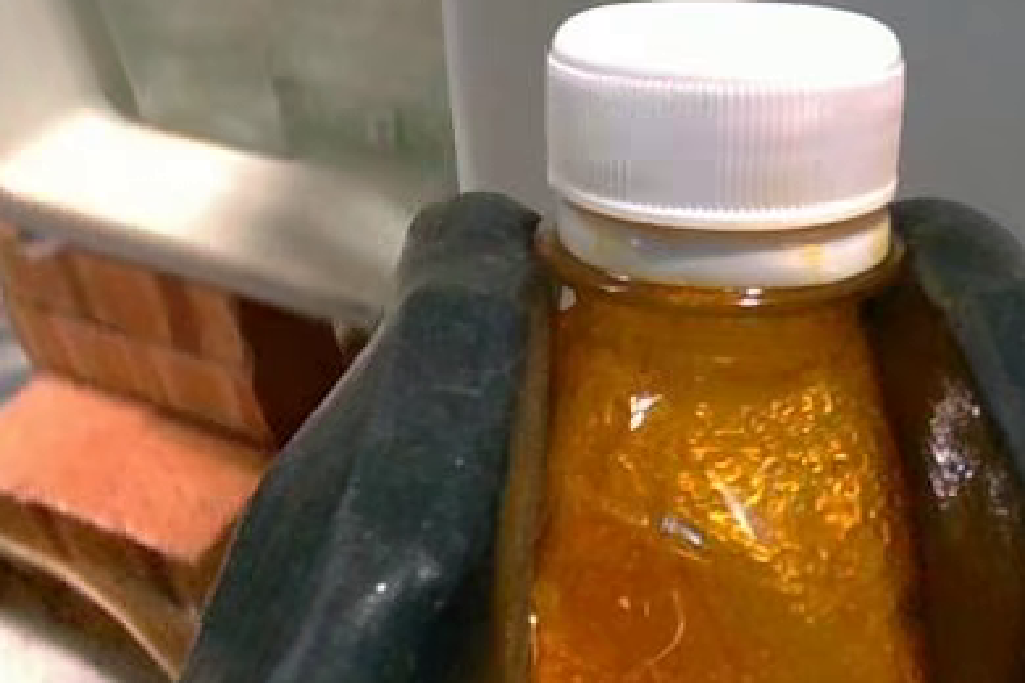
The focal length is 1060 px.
Would the robot find the white cap seen at <724, 111> too wide for its fingers, which open to 5.1 cm? True or false?

False

Direction in the image for moving the orange bottle seen at <724, 594> to the white cap seen at <724, 111>? Answer up or down.

up

